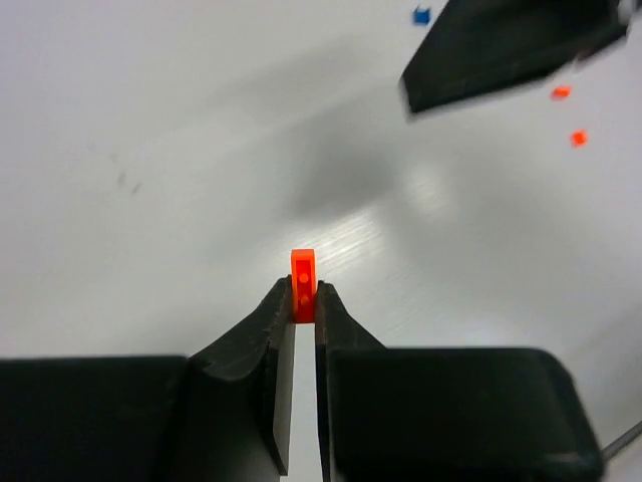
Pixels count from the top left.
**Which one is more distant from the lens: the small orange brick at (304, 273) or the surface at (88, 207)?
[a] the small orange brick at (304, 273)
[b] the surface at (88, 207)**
b

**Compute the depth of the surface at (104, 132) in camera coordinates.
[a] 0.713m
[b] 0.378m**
b

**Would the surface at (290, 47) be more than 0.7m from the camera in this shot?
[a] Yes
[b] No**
b

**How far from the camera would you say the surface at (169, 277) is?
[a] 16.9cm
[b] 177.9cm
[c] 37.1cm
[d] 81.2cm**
c

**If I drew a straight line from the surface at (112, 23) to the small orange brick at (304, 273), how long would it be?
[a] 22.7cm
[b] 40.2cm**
b

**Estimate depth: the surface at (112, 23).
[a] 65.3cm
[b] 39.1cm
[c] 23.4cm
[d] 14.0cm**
b

